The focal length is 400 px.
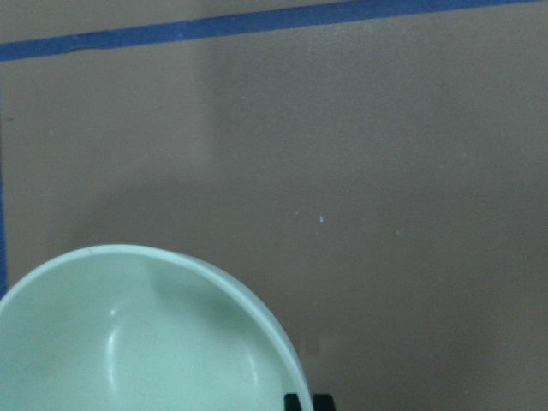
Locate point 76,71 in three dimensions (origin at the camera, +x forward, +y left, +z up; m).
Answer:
(0.212, 0.106, 0.071)

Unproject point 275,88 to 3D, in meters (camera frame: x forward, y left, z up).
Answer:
(0.198, 0.000, 0.058)

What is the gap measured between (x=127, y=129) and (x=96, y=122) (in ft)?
0.059

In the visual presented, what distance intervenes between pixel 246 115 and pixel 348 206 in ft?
0.225

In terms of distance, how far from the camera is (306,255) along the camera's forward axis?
195 millimetres

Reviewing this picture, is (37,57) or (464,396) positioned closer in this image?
(464,396)

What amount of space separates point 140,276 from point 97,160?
7.2cm

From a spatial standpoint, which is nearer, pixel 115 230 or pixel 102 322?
pixel 102 322

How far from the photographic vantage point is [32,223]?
0.216 m

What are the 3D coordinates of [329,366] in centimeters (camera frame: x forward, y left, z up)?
(19.3, -2.6, -7.9)

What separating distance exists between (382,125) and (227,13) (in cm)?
9.7

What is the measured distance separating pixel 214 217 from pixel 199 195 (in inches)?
0.53

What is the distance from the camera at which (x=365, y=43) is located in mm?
192

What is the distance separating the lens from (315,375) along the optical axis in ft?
0.636

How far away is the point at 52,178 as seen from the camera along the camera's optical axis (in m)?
0.214

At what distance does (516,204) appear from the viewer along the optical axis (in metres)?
0.183

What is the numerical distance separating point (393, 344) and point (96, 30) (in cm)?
22.2

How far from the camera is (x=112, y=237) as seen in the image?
0.210m

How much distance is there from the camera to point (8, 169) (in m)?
0.218

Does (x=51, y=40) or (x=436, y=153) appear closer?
(x=436, y=153)

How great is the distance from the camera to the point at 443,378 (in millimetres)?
187
